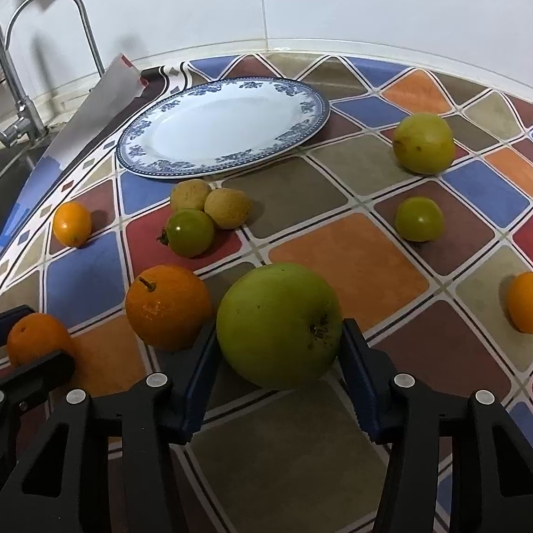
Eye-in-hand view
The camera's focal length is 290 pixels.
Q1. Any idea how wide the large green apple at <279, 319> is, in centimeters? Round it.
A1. About 4 cm, judging by the image.

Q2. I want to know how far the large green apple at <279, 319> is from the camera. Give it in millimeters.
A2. 89 mm or so.

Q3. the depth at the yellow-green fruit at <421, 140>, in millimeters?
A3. 173 mm, roughly.

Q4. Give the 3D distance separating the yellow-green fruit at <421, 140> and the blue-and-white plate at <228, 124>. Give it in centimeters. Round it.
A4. Estimated: 18 cm.

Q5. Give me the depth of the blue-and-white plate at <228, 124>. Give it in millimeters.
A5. The camera is 266 mm from the blue-and-white plate at <228, 124>.

